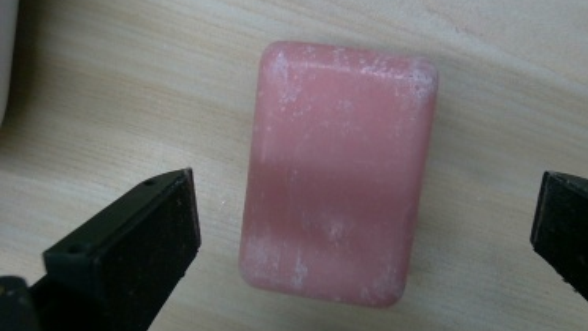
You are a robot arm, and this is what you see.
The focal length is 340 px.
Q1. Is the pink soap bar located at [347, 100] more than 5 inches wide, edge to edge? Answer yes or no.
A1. No

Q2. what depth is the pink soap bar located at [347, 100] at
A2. Approx. 3.8 inches

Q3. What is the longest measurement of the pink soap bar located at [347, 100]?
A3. Approx. 2.9 inches

